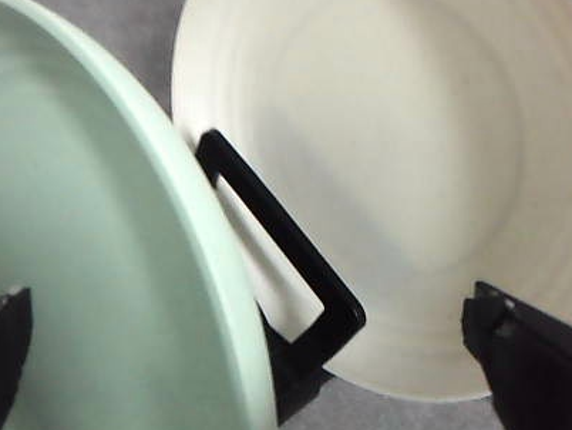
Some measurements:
Input: I want to know how far the rack holder @ (286,247) is from the camera. (Unit: inches)
Output: 11.0
Input: Checking: how far is the point at (481,387) from my camera right now (inches)?
Output: 9.6
Input: Which is further into the scene, the point at (208,311) or the green plate @ (29,247)?
Output: green plate @ (29,247)
Input: I need to know which of the point at (495,221) and the point at (27,123) is farther from the camera.
Output: point at (495,221)
Input: Judge whether the point at (383,201) lies more than 20 inches away from the camera.
Output: No.
